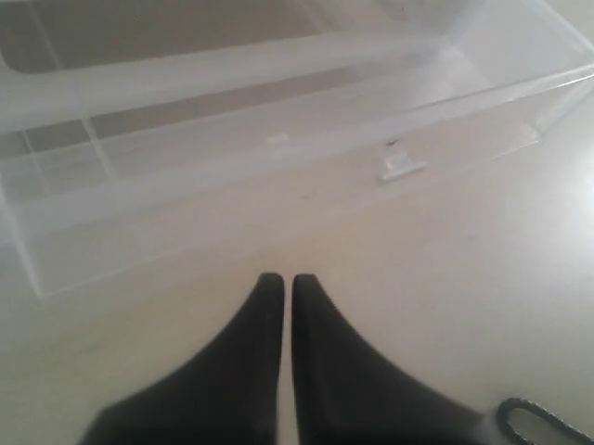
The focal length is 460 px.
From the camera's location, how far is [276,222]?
1.013 feet

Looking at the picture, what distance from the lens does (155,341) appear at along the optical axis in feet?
0.790

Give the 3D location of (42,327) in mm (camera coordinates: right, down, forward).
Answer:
(-126, 63, 230)

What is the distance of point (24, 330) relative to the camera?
0.227m

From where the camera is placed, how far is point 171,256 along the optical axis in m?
0.273

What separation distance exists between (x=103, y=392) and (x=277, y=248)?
0.127 meters

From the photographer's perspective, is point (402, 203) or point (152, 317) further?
point (402, 203)

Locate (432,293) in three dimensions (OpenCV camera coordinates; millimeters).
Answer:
(93, 62, 311)

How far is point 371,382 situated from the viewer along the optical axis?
0.234 ft

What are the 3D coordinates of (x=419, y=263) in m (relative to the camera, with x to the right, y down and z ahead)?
(0.087, 0.044, 0.323)

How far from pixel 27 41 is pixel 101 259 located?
19.4 cm

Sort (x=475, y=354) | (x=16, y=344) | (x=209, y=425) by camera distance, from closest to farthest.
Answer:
(x=209, y=425) → (x=16, y=344) → (x=475, y=354)

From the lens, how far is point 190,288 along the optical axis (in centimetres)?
26.4

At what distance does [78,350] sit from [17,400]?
3.2cm

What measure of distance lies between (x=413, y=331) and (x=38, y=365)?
8.21 inches

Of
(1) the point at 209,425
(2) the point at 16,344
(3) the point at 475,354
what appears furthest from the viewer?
(3) the point at 475,354

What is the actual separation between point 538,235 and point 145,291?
1.009ft

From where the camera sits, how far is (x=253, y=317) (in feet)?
0.326

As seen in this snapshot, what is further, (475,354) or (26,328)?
(475,354)

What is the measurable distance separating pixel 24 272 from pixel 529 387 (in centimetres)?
30.4

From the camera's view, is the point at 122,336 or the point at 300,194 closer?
the point at 122,336

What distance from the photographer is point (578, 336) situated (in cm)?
32.5

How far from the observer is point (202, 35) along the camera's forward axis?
0.404m
